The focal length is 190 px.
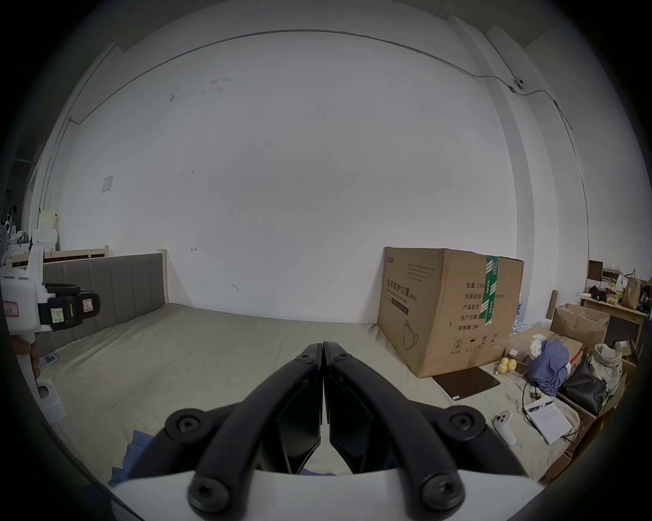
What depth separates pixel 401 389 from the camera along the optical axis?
53.4cm

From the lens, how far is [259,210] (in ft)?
3.660

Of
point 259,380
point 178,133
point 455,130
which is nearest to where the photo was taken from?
point 259,380

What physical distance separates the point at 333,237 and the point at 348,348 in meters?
0.634

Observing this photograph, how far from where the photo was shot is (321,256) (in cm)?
115.9

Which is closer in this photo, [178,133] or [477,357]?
[477,357]

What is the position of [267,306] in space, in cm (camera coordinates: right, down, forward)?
(-37.0, 28.4, 115.9)

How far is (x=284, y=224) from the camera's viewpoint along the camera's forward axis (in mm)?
1132

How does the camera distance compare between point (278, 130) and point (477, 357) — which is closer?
point (477, 357)

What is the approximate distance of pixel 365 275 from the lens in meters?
1.183

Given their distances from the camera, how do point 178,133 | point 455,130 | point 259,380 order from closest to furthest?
point 259,380, point 178,133, point 455,130

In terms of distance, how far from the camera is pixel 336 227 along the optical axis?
114.9 centimetres

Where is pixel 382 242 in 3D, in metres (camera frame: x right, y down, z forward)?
(0.350, -0.117, 1.171)

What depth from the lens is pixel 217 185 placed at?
108.4cm

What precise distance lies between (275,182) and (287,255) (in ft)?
1.508

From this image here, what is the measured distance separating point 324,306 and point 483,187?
5.184ft

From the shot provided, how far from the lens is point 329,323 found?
3.693 ft

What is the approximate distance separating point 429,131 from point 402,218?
2.507ft

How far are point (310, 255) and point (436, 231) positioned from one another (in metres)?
0.868

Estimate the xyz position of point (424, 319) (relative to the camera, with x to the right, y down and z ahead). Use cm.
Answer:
(37.1, 21.9, 64.5)

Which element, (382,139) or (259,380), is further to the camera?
(382,139)

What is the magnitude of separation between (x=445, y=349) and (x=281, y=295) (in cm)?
93.1

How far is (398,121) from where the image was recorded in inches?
43.31
